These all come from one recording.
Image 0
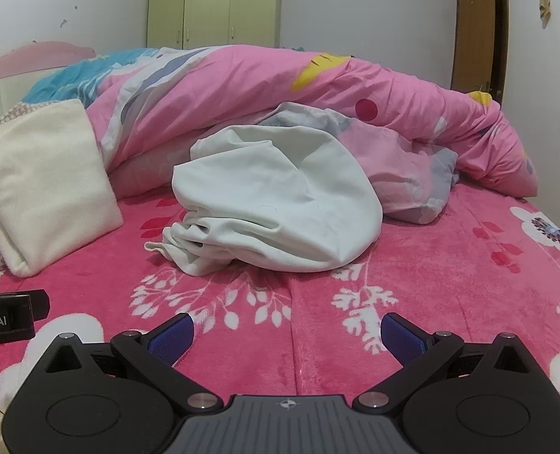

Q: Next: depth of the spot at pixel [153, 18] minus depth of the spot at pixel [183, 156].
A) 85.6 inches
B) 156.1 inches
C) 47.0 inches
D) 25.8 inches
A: C
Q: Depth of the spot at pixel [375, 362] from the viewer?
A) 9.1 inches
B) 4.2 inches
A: A
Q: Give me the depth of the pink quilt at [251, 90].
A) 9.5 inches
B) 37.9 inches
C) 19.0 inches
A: C
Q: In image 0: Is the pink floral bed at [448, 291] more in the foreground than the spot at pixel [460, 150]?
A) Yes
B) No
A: A
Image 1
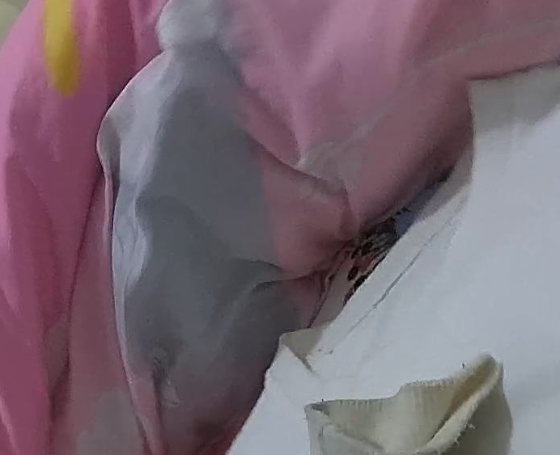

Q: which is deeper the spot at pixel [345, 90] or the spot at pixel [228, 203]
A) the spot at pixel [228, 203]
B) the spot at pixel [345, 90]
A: A
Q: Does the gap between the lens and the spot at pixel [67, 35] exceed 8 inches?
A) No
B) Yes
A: B
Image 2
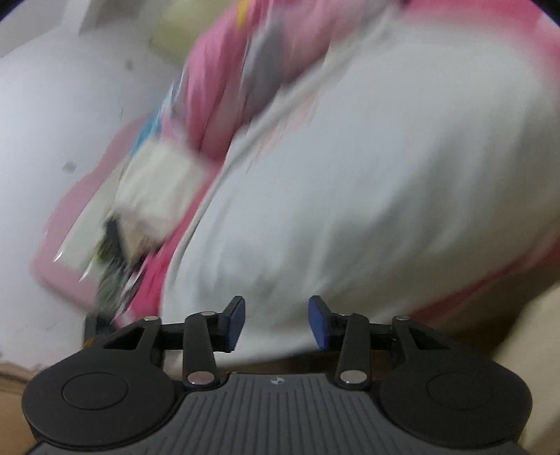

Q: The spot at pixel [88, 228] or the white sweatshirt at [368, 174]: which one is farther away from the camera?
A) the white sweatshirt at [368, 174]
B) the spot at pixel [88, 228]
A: B
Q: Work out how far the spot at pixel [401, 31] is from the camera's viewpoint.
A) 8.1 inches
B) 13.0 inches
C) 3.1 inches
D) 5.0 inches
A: A
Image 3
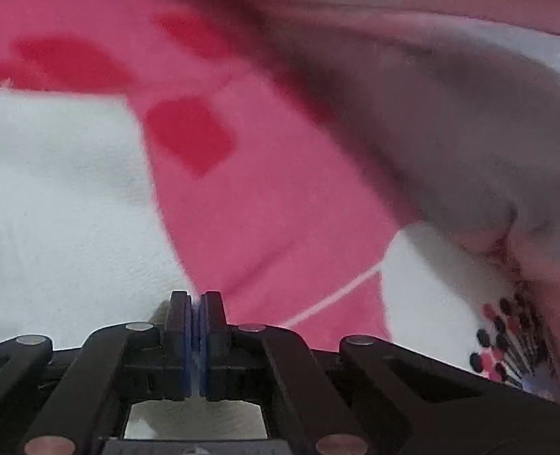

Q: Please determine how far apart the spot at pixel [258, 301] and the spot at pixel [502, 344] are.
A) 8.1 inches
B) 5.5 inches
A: B
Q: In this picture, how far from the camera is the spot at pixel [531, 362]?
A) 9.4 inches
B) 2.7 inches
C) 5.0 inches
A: A
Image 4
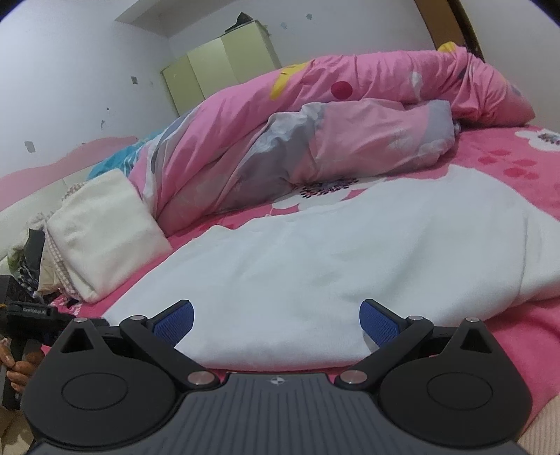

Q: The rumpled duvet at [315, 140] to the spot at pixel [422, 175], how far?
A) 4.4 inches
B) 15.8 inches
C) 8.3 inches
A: C
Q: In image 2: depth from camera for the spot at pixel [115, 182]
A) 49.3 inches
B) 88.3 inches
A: A
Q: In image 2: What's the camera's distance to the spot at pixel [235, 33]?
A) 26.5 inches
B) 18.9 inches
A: B
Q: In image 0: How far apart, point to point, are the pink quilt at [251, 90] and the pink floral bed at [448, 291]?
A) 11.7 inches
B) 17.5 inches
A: B
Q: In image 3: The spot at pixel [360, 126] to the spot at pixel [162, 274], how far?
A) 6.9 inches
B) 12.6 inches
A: A
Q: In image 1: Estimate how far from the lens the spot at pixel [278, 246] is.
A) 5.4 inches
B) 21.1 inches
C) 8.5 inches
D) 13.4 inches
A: D
